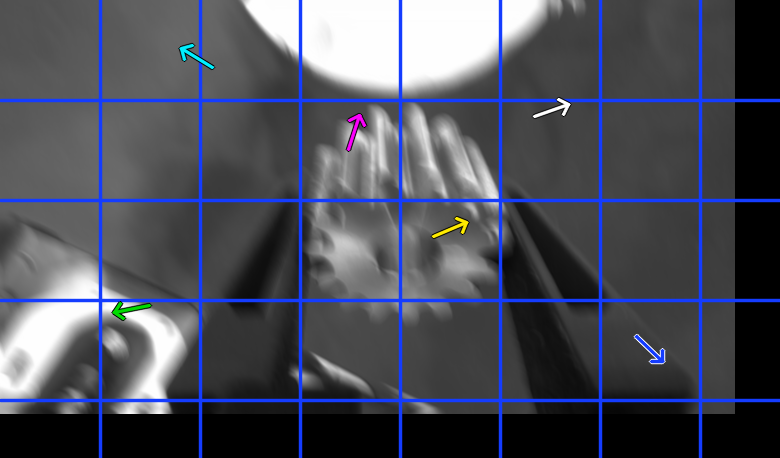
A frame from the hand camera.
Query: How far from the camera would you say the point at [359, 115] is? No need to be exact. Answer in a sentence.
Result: The point at [359, 115] sits about 0.20 m away.
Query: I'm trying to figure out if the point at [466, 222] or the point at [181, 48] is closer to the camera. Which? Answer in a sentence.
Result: The point at [466, 222] is in front.
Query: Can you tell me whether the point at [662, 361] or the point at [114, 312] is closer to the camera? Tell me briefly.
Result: The point at [662, 361], it seems.
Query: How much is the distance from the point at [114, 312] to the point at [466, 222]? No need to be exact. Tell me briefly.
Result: Looks like 0.35 m.
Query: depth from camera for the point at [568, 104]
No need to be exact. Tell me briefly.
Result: 0.19 m from the camera.
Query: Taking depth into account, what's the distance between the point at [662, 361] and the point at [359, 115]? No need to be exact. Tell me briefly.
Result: About 0.16 m.
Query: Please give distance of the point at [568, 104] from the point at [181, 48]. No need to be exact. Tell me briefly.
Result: Approximately 0.18 m.
